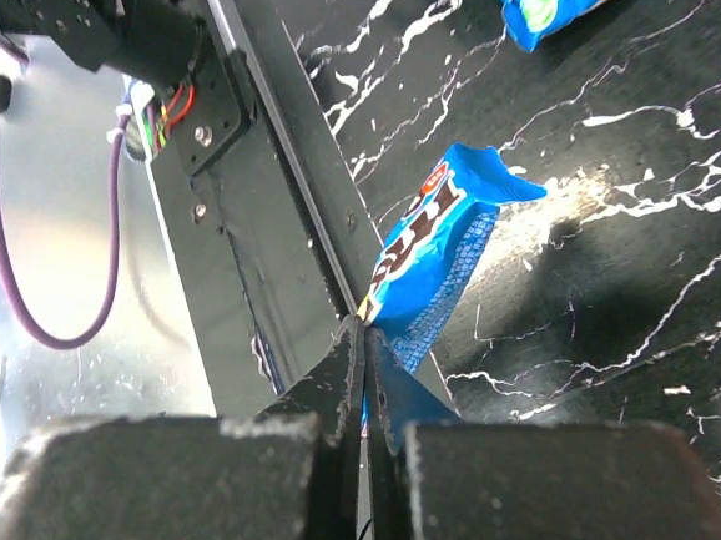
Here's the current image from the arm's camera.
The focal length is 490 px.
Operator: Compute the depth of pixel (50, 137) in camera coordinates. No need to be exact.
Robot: From where the picture was taken, pixel (50, 137) is about 54 centimetres away.
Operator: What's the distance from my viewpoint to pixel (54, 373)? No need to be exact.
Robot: Along the camera's viewing axis, pixel (54, 373) is 47 centimetres out.
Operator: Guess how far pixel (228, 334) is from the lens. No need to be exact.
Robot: From the lens, pixel (228, 334) is about 33 centimetres away.
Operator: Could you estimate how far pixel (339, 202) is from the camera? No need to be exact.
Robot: Along the camera's viewing axis, pixel (339, 202) is 30 centimetres out.
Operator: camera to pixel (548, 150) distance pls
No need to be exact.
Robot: Pixel (548, 150) appears at a camera distance of 22 centimetres.
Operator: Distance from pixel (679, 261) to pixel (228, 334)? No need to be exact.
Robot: Pixel (228, 334) and pixel (679, 261) are 26 centimetres apart.
